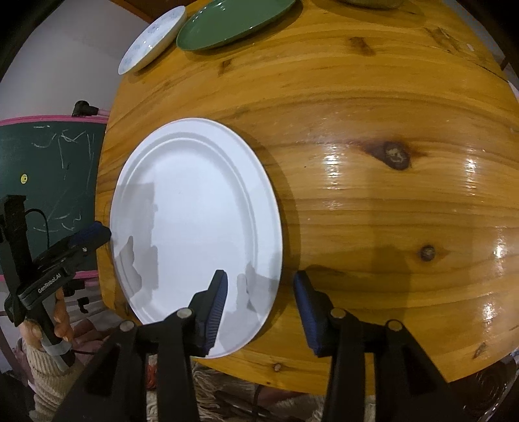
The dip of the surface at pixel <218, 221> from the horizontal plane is 1°.
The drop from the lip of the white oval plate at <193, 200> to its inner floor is 1.8 cm.
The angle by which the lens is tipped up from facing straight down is 23°.
